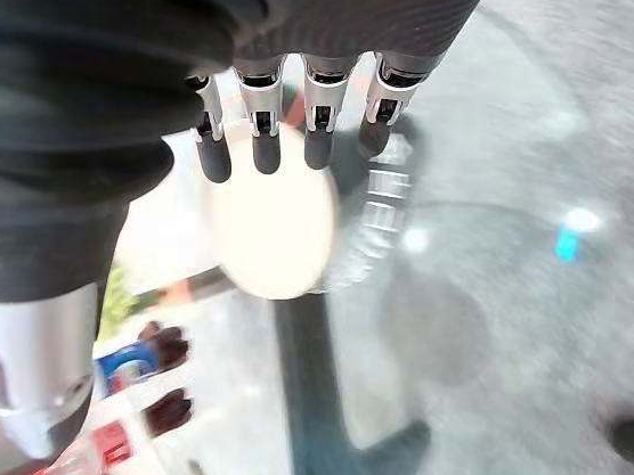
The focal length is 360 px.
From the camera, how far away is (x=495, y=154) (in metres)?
0.633

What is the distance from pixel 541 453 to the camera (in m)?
0.645

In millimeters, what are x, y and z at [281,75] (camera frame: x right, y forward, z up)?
(-12, 116, 52)

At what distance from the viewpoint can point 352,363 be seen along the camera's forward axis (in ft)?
2.809

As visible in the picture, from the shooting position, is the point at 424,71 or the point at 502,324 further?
the point at 502,324

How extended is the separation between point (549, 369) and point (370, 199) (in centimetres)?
50.4

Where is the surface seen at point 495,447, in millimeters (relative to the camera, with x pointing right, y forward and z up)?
(327, 685, -387)

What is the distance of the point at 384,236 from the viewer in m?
0.342

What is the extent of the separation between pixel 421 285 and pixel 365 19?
0.709 metres

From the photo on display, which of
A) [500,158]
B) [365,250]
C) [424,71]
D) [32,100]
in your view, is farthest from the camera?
[500,158]

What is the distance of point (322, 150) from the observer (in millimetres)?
171

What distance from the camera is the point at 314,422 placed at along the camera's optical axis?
446 millimetres

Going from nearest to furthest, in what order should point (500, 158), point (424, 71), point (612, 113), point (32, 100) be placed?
point (32, 100) → point (424, 71) → point (612, 113) → point (500, 158)

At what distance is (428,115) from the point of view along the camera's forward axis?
688mm

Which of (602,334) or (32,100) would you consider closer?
(32,100)

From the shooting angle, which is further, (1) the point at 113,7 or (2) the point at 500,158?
(2) the point at 500,158

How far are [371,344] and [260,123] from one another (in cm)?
75.0

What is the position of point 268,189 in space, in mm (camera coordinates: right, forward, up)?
(-52, 381, 51)

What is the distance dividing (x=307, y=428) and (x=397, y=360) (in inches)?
15.44

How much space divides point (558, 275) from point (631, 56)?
1.032ft

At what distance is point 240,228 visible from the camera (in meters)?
0.412

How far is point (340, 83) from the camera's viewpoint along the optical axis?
0.428ft

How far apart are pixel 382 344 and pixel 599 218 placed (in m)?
0.446
